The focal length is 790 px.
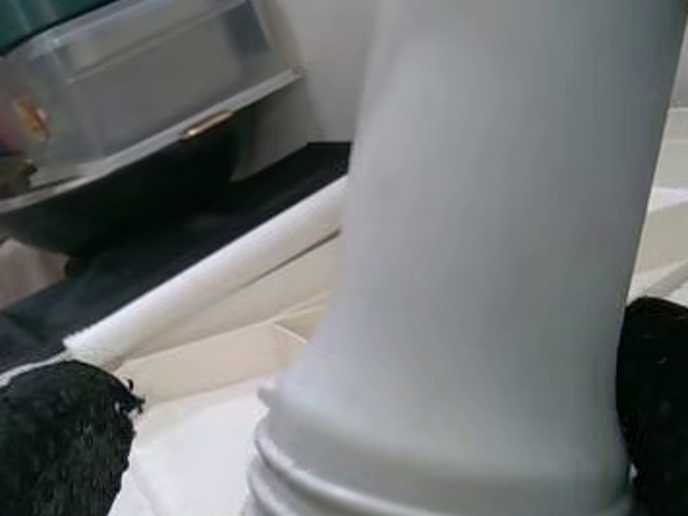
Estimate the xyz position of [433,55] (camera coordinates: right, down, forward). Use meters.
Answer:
(0.009, -0.021, 0.083)

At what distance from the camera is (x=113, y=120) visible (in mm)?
802

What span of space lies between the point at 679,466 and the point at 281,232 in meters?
0.475

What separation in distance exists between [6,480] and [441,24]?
2.40 inches

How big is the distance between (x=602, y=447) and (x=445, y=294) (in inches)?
0.87

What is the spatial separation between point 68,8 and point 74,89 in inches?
3.12

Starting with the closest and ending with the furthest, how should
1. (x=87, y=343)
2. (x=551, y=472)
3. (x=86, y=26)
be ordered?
(x=551, y=472)
(x=87, y=343)
(x=86, y=26)

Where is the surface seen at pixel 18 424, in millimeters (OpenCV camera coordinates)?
(-32, 16, 75)

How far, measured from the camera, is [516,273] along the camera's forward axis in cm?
7.7

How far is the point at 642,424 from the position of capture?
0.281ft

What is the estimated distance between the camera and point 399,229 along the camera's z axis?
0.261ft

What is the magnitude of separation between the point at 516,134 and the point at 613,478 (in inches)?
1.39

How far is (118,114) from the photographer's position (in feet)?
2.639

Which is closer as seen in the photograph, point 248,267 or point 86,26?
point 248,267

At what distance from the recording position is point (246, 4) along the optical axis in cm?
86.3

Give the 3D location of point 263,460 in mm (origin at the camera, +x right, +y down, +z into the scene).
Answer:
(-9, 22, 82)

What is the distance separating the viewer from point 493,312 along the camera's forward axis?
0.077 m

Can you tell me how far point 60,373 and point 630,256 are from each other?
6.4cm

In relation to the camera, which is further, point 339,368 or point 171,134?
point 171,134

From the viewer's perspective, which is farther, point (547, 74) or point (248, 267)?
point (248, 267)

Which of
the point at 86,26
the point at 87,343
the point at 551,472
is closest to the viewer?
the point at 551,472

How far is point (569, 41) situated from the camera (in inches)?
3.12

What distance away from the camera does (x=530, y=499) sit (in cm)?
7.2
